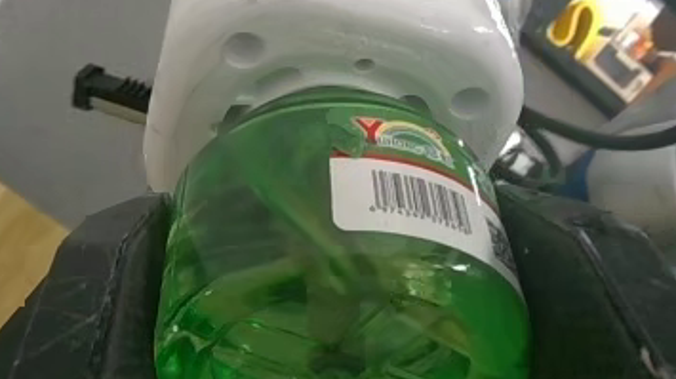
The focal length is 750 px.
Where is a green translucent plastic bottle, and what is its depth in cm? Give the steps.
Pixel: (341, 315)
Endpoints: (164, 275), (513, 275)
Span in pixels = 513 - 164 = 349 px
True span ≈ 3.7 cm
Distance from the camera = focal length × true span / span in pixels = 750 × 3.7 / 349 = 8.0 cm
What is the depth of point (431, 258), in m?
0.07
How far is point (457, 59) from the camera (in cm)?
9.8
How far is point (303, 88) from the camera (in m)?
0.10
